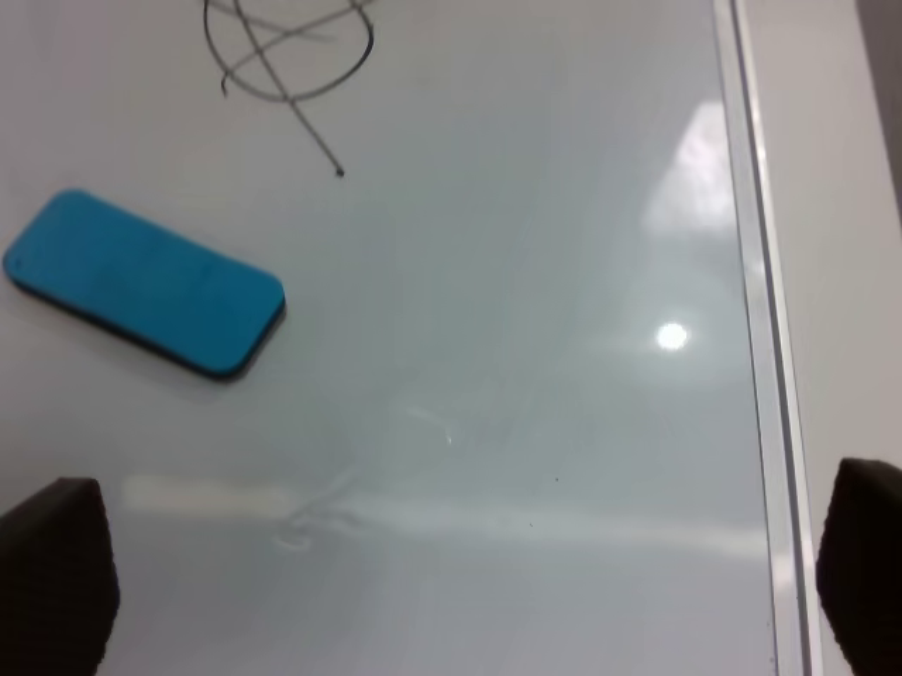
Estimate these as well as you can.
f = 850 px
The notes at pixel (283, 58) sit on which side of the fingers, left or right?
left
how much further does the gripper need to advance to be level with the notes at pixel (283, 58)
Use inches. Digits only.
14.1
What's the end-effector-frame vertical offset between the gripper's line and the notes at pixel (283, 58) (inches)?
1.7 up
